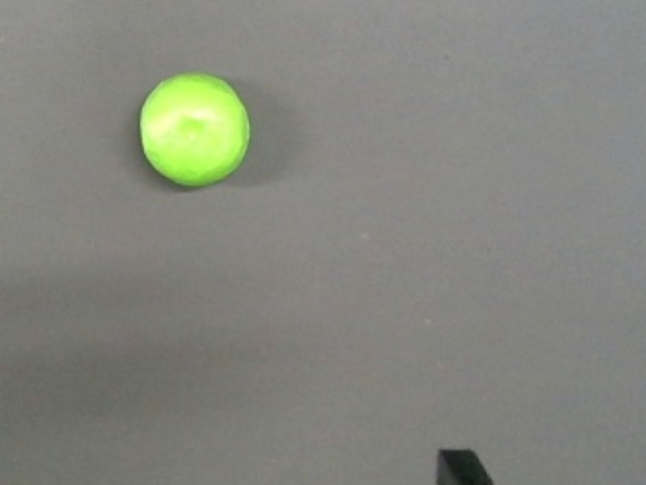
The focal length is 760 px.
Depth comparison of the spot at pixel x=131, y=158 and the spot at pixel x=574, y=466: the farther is the spot at pixel x=574, y=466.
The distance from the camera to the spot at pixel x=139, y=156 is 55.5 cm.
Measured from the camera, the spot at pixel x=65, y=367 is 59.3 cm away.
